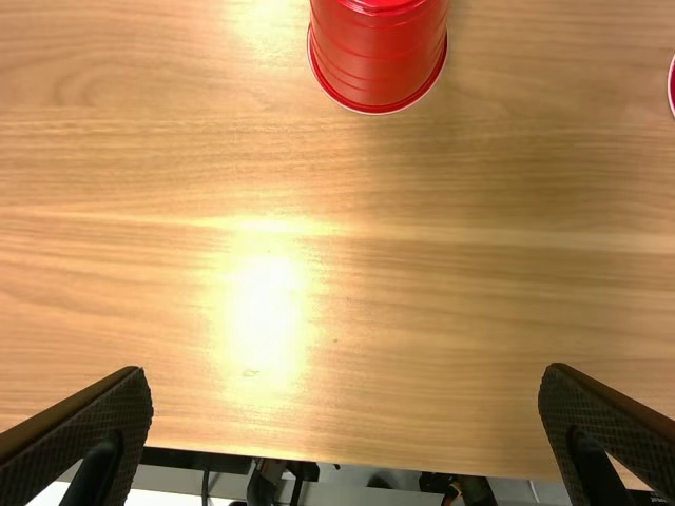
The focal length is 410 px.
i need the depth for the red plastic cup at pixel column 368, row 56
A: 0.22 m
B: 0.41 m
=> A
